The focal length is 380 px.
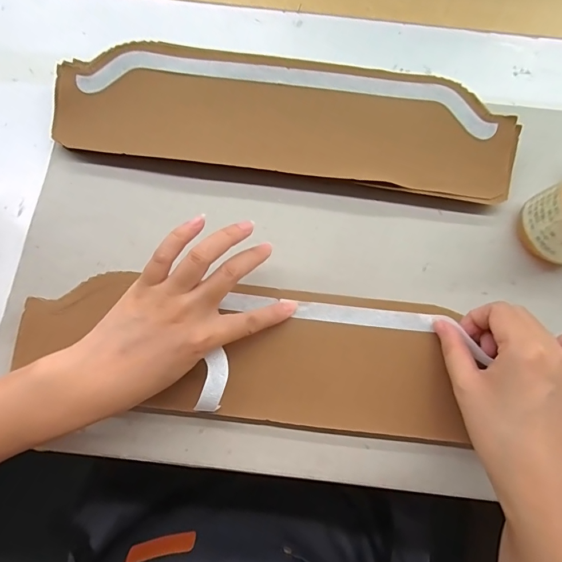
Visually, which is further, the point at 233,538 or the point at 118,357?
the point at 233,538

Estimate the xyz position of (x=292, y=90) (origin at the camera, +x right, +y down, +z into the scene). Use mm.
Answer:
(11, -180, 361)

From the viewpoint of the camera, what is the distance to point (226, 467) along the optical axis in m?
0.300

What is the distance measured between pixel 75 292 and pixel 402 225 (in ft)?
0.970

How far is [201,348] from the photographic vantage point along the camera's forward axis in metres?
0.274

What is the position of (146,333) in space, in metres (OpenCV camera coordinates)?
(-0.092, 0.036, 0.260)

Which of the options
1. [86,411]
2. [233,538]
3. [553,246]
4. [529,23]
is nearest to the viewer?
[86,411]

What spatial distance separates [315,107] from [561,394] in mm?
301

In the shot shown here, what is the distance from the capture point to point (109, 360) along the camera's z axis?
0.255 m

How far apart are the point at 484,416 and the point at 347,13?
417mm

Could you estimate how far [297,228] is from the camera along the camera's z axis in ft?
1.185

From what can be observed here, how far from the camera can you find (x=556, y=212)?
30.7 cm

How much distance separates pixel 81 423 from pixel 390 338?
9.42 inches

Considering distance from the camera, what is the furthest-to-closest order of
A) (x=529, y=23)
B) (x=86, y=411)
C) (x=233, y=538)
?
(x=529, y=23)
(x=233, y=538)
(x=86, y=411)

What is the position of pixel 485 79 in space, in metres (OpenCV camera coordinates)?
(0.210, -0.207, 0.393)

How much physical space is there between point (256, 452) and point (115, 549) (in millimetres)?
216

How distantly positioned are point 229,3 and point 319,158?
211 millimetres

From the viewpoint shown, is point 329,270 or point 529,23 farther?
point 529,23

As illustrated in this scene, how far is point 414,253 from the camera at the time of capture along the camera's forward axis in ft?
1.145

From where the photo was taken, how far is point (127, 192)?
36.1 cm

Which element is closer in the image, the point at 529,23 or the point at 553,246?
the point at 553,246

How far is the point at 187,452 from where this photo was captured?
0.302 m

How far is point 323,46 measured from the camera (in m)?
0.403
